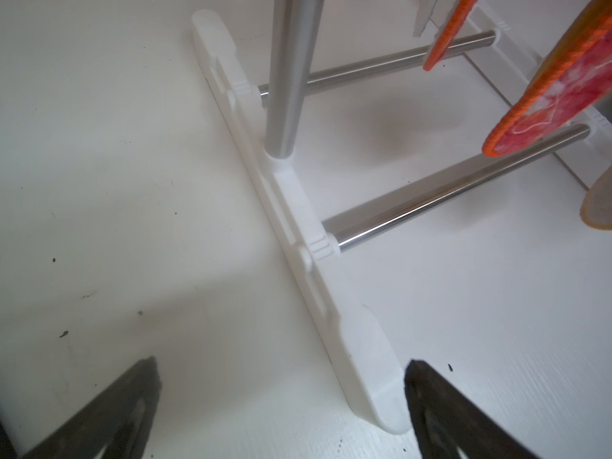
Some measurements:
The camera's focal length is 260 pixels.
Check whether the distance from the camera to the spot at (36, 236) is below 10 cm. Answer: Nope.
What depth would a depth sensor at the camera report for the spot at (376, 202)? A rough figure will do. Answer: Approx. 27 cm.
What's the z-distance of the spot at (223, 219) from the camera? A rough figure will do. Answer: Approx. 22 cm.
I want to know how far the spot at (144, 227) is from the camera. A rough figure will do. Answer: Approx. 21 cm.
